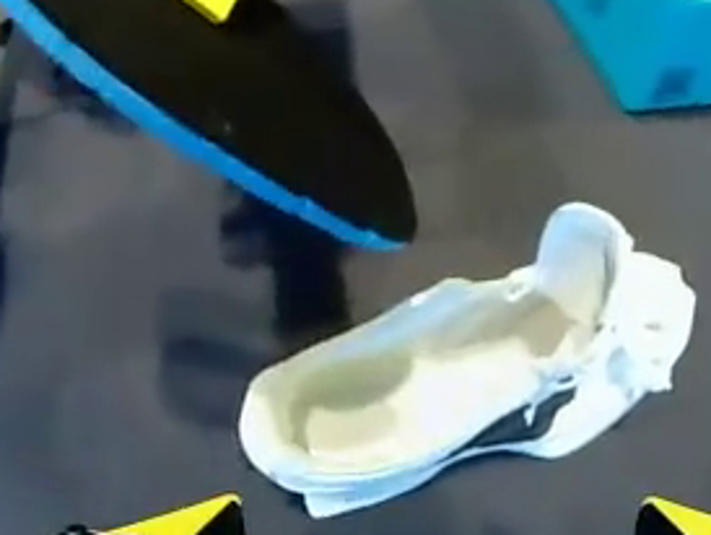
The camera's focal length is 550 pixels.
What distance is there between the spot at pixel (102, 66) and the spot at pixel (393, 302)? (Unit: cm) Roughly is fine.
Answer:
30 centimeters
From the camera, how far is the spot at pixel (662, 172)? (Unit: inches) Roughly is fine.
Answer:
16 inches
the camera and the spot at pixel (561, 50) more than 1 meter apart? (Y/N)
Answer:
N
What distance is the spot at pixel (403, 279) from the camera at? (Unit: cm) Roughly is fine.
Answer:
38 centimeters
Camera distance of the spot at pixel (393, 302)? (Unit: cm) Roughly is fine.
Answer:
37 centimeters
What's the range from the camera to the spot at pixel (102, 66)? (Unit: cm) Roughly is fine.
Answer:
8 centimeters
